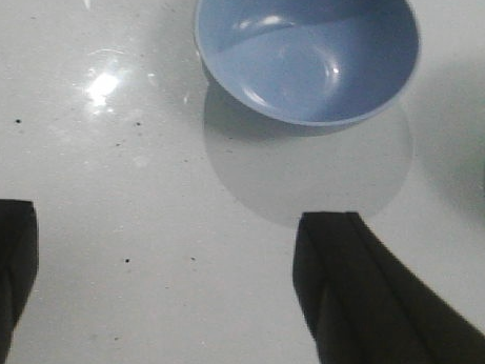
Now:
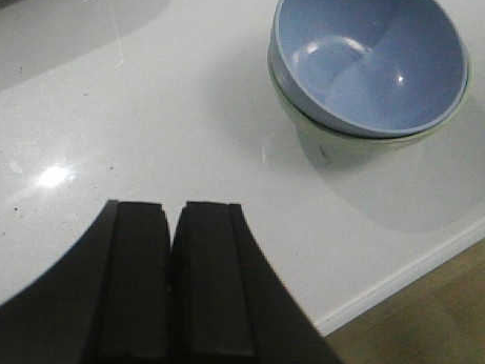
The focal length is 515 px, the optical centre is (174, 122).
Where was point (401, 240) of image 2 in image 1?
out of view
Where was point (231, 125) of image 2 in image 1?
[411, 136]
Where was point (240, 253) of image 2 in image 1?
on the gripper
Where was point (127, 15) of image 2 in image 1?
out of view
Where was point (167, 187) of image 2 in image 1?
[313, 175]
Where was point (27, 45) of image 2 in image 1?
out of view
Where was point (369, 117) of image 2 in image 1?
out of view
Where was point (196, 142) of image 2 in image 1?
[362, 138]
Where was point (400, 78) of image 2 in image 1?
out of view
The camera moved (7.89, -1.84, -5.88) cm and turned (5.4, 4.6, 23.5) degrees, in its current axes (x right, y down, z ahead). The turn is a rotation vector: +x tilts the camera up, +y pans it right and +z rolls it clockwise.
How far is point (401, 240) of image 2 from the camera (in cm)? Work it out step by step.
Same point in image 1: out of view, so can't triangulate
Estimated depth ≈ 35.0 cm
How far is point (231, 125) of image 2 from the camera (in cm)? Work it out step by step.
Same point in image 1: (411, 136)
Lens distortion: small
With the camera's turn undone = (411, 136) rotated by (-5.4, -4.6, -23.5) degrees = (359, 98)
Parallax in x = 359 − 231 = 128 px
Pixels from centre = 359 − 174 = 185 px
Depth = (focal length × move right − pixels from centre × move ahead) / parallax = (515 × 7.89 − 185 × (-5.88)) / 128 = (4063.35 − (-1087.8)) / 128 = 5151.15 / 128 = 40.2 cm
